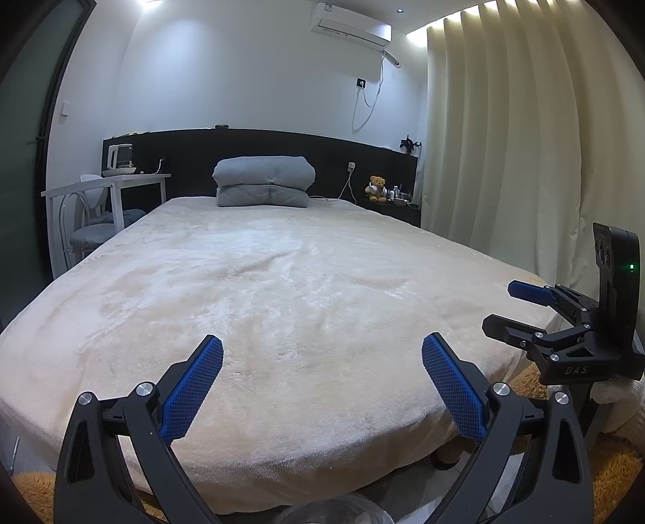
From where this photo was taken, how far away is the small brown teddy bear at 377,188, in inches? About 86.3 in
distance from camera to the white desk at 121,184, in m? About 0.826 m
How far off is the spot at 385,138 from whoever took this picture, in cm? About 222.5 cm
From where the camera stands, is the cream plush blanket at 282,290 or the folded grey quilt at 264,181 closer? The cream plush blanket
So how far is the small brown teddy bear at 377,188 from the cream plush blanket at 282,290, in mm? About 2001 mm
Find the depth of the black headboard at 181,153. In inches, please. About 62.9 in
